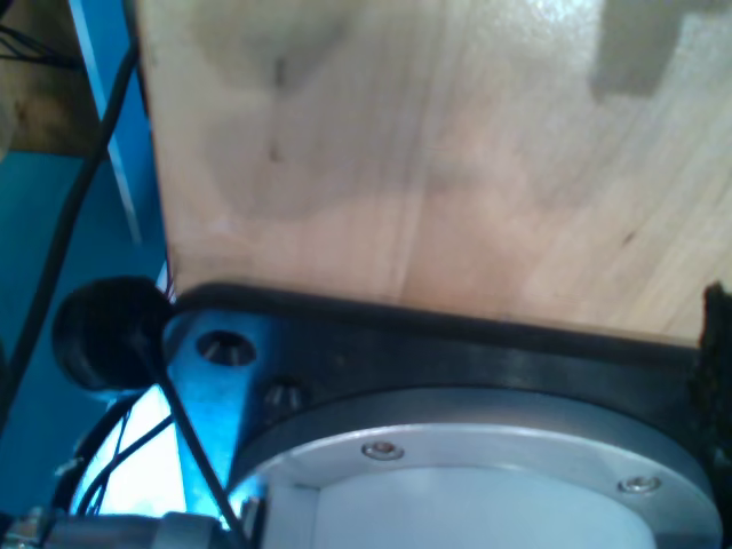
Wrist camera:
**Question:** Is the spot at pixel (683,199) farther from the camera than the spot at pixel (602,518), or is it the other way around?
**Answer:** The spot at pixel (602,518) is further away.

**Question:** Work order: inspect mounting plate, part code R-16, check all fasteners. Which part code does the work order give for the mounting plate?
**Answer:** R-16

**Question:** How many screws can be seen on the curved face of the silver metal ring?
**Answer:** Two screws

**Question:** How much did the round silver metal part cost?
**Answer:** The photo can't tell us what that part cost.

**Question:** For this photo, is the pale wooden board @ (435,150) or the metal flange @ (480,459) closer to the camera?
**Answer:** Going with the pale wooden board.

**Question:** For this image, determine the depth of the spot at pixel (76,355). Roughly is fine.
**Answer:** The camera is 0.12m from the spot at pixel (76,355).

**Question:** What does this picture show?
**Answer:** A close-up of a silver ring-shaped metal part on a dark plate, with black cables at the left and a pale wooden surface beyond it.

